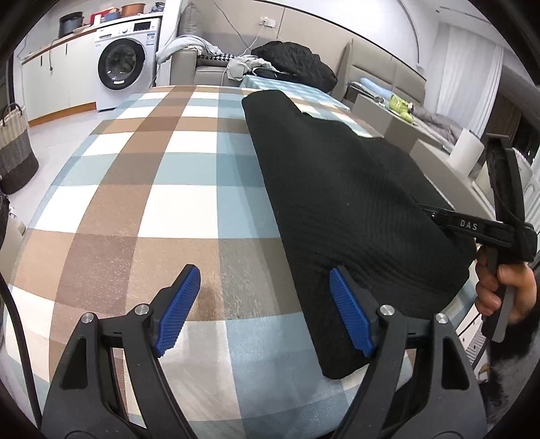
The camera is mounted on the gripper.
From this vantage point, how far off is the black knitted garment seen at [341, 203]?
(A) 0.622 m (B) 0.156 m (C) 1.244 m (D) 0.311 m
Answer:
B
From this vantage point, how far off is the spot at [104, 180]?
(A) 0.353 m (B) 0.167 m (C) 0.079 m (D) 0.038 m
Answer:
B
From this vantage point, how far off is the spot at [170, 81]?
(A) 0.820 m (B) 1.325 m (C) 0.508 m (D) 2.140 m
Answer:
B
